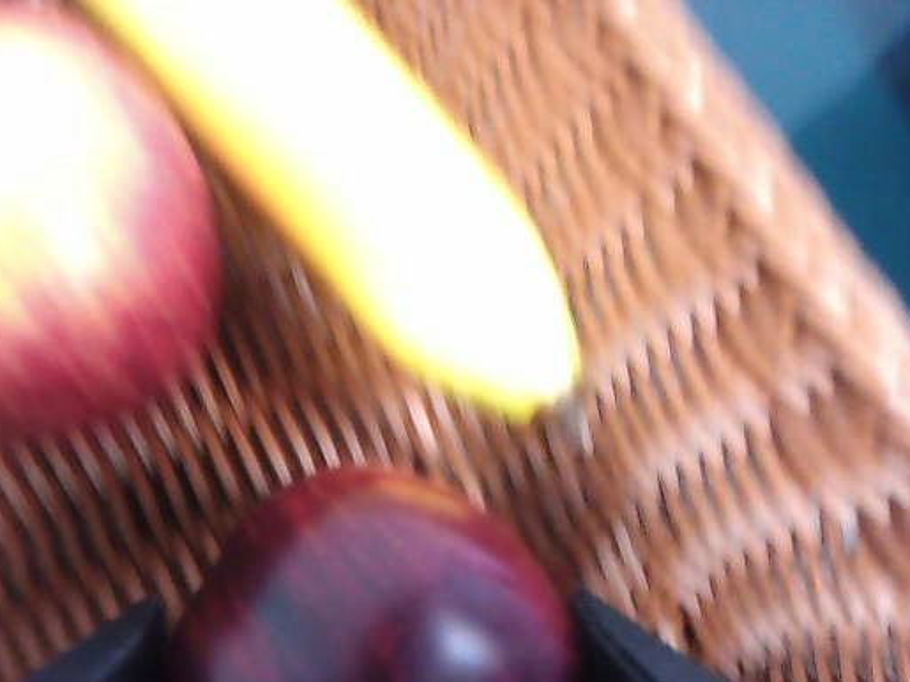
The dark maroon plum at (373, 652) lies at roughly 9.4 centimeters from the camera.
